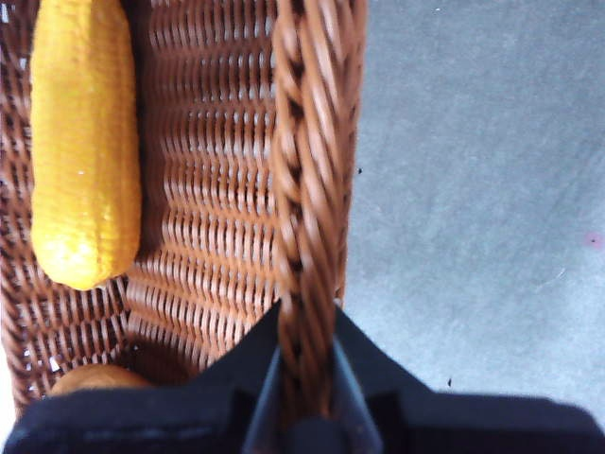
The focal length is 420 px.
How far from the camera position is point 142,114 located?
211 mm

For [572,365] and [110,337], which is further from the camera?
[572,365]

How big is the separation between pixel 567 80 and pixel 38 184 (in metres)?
0.31

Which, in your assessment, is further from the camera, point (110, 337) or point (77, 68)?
point (110, 337)

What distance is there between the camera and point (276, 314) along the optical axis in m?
0.11

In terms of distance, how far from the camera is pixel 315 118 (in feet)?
0.30

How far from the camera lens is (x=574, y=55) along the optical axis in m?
0.27

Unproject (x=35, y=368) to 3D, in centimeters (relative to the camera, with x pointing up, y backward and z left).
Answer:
(-7.2, -21.4, 13.8)

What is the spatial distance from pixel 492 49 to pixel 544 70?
0.120ft

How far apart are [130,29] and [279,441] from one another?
0.20 meters

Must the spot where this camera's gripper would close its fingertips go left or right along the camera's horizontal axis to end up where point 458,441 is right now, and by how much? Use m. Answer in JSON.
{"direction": "right", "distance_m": 0.019}

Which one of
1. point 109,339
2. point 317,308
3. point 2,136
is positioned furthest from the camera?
point 109,339

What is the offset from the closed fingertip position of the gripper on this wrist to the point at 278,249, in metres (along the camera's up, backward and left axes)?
(0.020, 0.033, 0.007)

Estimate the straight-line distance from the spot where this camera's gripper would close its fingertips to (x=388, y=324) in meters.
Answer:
0.20

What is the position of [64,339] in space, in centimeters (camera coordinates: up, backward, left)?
(-5.9, -22.3, 12.8)

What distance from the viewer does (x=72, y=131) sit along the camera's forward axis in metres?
0.19

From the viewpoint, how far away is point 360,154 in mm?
326

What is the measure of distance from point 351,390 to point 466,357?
0.834ft

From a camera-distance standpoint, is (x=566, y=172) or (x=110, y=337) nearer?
(x=110, y=337)

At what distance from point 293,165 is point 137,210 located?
0.464 feet

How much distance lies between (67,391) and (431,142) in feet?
0.87

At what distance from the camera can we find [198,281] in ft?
0.65

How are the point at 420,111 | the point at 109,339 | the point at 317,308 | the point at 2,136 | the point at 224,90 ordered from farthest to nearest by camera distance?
the point at 420,111, the point at 109,339, the point at 2,136, the point at 224,90, the point at 317,308

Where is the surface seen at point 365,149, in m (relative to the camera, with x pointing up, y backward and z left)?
(0.058, -0.324, -0.042)

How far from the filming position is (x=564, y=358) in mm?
281

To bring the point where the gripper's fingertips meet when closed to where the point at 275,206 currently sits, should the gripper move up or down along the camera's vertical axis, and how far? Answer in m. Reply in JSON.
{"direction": "up", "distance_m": 0.033}

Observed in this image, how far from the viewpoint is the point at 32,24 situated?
20.4cm
